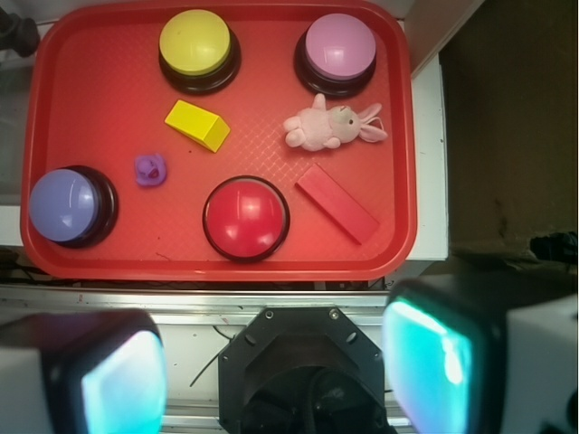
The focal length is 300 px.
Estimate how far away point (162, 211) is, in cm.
31.2
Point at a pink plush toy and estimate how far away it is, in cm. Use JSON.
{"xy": [327, 125], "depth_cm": 30.1}
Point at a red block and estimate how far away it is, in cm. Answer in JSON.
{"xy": [338, 204], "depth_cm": 30.4}
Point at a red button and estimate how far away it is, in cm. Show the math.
Pixel: (245, 217)
Edges: (203, 219), (289, 219)
Size in pixels = 289 - 203 = 86 px
Physical size: about 8.4 cm
Depth = focal length * physical size / size in pixels = 300 * 8.4 / 86 = 29.3 cm
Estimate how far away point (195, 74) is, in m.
0.298
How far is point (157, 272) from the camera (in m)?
0.299
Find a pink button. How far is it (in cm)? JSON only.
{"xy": [338, 50], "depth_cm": 28.8}
